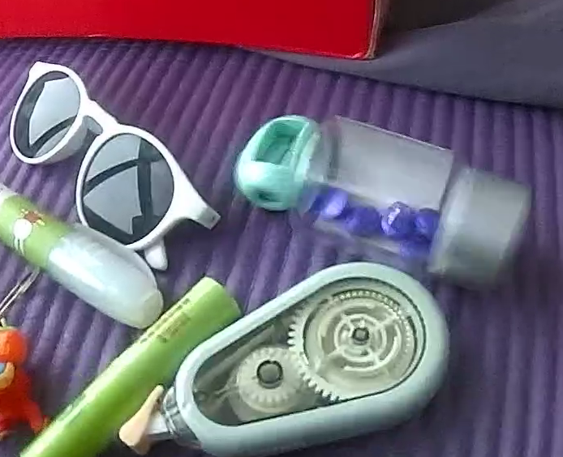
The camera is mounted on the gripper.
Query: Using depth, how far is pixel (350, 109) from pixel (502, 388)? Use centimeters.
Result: 13.0 cm
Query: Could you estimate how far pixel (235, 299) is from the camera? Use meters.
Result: 0.197 m
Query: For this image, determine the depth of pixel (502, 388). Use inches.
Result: 6.7 in
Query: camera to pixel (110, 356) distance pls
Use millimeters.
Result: 188 mm
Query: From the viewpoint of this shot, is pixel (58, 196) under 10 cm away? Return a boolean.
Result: False
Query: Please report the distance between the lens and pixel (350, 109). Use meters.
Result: 0.247 m
